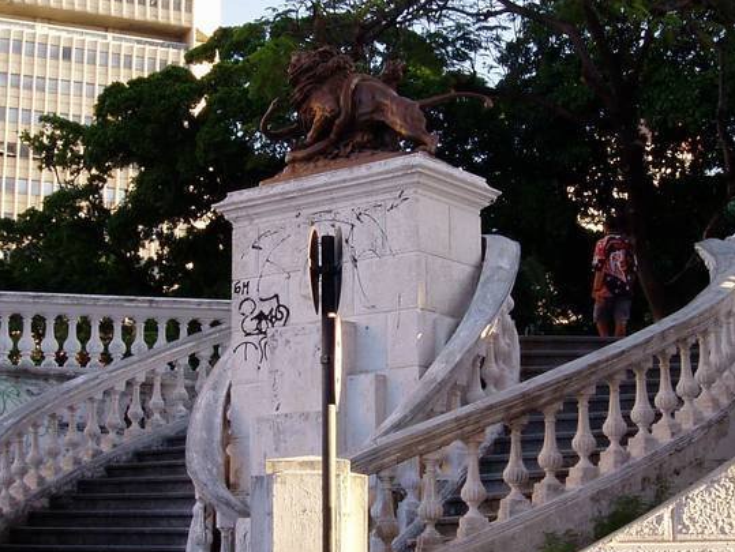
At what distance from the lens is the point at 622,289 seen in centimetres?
1505

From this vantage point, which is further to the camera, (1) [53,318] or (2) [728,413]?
(1) [53,318]

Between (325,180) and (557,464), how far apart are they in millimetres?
3997

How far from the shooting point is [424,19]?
20760 mm

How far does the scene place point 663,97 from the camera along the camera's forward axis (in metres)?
22.0

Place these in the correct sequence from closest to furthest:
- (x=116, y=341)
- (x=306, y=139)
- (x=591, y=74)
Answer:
(x=306, y=139)
(x=116, y=341)
(x=591, y=74)

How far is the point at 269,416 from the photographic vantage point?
11060 mm

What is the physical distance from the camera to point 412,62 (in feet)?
68.6

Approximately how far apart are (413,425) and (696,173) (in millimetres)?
16270

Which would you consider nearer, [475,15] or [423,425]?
[423,425]

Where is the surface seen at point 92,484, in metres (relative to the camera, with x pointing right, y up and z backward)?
(-2.66, -2.01, -12.79)

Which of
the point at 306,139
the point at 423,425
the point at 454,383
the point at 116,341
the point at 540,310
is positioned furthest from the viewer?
the point at 540,310

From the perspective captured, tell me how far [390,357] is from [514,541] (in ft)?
10.2

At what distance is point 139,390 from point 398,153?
429 cm

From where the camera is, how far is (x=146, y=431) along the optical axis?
13.7 m

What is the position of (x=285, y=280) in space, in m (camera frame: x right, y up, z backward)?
(-0.69, -0.04, -11.35)

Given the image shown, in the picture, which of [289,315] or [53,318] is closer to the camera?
[289,315]

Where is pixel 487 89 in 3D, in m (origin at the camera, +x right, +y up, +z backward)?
(2.06, 3.19, -23.27)

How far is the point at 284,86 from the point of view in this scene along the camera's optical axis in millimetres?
19488

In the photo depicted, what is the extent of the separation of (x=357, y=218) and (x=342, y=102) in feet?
3.58

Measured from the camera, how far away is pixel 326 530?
20.6 ft

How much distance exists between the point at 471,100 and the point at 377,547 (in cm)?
1664

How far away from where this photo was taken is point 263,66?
19994mm
